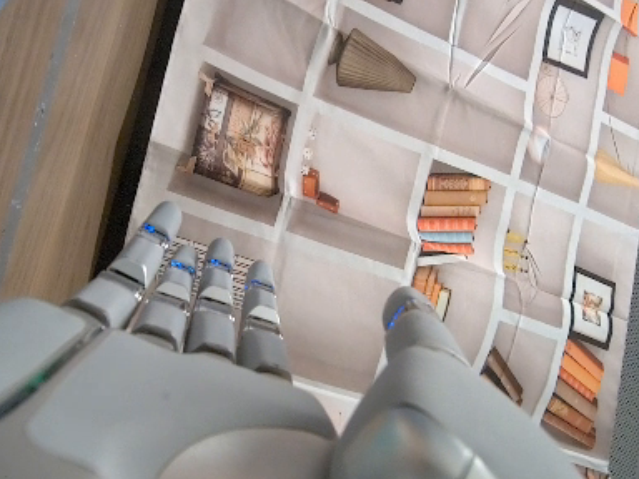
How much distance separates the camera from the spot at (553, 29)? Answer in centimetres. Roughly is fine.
69cm

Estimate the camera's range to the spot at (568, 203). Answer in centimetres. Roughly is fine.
68cm

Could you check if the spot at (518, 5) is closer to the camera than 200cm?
yes

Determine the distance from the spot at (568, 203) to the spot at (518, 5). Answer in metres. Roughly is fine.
0.31m

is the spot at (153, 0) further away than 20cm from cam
yes

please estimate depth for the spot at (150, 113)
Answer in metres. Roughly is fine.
0.47m

